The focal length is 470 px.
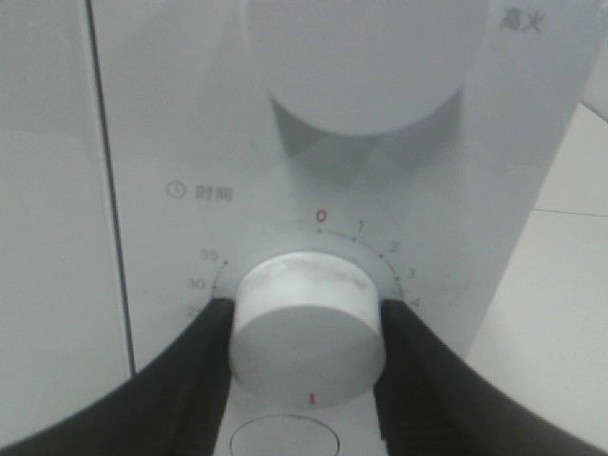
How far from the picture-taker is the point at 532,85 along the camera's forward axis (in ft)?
0.298

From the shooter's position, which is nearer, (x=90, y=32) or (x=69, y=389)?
(x=90, y=32)

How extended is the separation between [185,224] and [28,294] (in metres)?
0.045

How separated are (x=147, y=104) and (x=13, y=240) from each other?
0.157 ft

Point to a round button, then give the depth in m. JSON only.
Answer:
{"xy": [285, 443], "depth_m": 0.153}

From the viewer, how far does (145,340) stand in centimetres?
12.7

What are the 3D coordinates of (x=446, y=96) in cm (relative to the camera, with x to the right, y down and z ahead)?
(2.3, -1.8, 7.6)

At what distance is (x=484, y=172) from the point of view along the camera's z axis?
10.1cm

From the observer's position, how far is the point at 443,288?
0.389 ft

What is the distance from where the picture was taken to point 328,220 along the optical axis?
0.350 ft

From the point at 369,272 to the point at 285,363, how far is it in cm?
2.9

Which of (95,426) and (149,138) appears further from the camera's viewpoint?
(149,138)

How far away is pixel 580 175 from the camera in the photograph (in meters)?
0.482

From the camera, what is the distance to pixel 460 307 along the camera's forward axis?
122 mm

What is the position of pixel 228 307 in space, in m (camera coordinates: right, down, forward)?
(-0.018, 0.023, 0.114)

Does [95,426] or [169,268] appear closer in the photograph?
[95,426]

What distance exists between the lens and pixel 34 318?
0.122m
